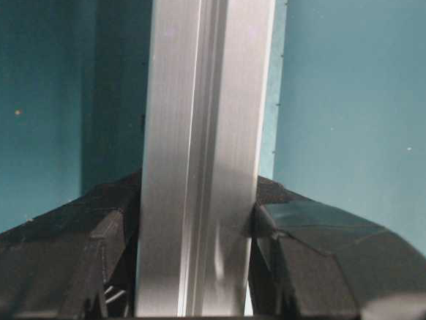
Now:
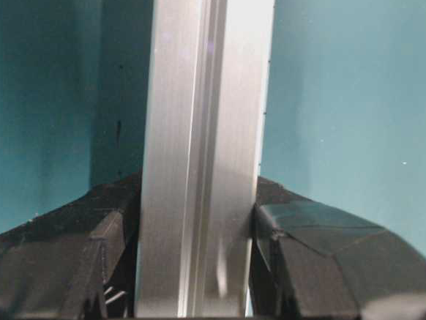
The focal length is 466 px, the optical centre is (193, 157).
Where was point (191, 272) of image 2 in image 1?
moved
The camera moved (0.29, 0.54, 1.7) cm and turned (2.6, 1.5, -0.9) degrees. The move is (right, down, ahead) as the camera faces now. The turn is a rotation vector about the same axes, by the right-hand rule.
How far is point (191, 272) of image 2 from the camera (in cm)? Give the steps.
In image 1: it moved, so can't triangulate
Depth ≈ 12.0 cm
